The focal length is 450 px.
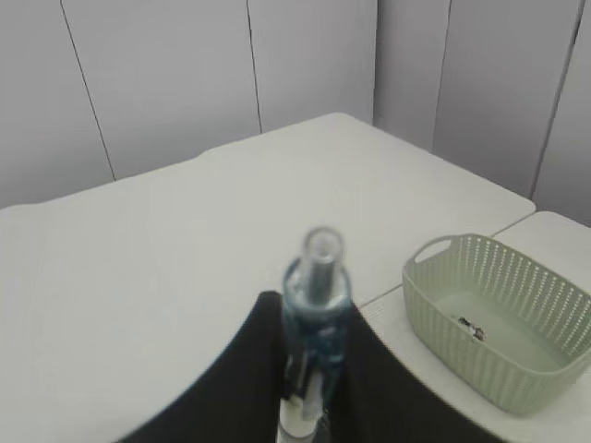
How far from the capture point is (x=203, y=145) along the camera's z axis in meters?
1.131

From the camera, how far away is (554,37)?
864mm

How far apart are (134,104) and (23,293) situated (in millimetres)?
469

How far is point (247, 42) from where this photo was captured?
41.82 inches

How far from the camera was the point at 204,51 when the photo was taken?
3.342ft

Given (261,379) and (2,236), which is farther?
(2,236)

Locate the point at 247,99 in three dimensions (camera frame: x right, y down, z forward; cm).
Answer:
(-12.1, -26.8, 113.2)

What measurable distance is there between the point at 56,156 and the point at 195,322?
1.842 ft

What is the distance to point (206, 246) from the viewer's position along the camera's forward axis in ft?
2.521

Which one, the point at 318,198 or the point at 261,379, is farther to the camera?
the point at 318,198

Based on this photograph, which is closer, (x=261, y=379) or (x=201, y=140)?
(x=261, y=379)

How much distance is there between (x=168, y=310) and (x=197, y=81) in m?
0.589

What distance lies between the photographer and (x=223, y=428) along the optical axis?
0.063 metres

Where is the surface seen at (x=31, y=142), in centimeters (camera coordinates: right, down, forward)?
(-53.0, -12.9, 92.1)

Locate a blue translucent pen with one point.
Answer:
(316, 271)

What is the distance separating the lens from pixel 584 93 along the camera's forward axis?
2.773ft

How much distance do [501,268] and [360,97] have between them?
2.762ft

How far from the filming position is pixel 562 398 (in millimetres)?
506
